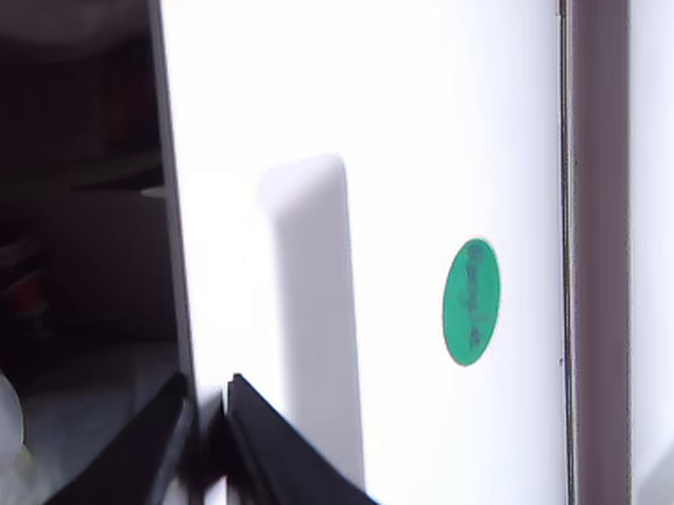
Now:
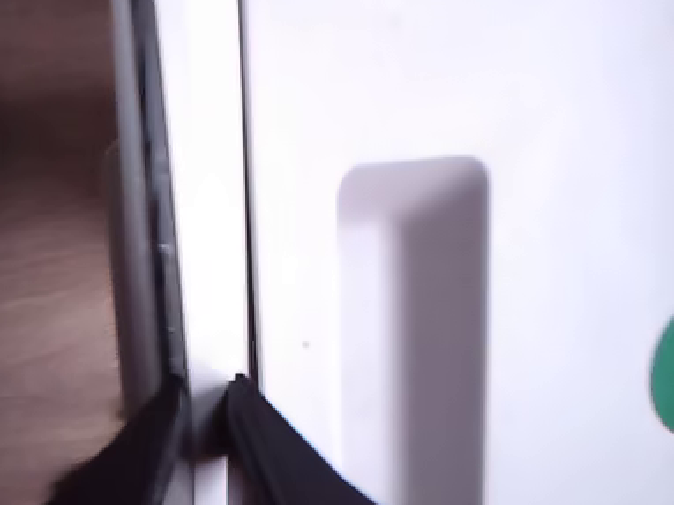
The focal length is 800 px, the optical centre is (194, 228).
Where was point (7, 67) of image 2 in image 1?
out of view
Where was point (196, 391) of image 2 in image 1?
moved
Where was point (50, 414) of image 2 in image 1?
out of view
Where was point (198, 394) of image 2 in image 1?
moved
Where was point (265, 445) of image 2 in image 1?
on the gripper
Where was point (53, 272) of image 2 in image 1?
out of view
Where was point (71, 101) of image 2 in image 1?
out of view
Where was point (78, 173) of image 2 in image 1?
out of view
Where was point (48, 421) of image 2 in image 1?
out of view
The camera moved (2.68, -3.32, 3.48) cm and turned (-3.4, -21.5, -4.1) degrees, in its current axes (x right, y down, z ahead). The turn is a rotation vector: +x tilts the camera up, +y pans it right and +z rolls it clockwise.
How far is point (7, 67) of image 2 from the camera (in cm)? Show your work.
In image 1: out of view, so can't triangulate
Depth ≈ 85.4 cm
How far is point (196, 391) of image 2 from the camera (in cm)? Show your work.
In image 1: it moved, so can't triangulate
Depth ≈ 12.3 cm
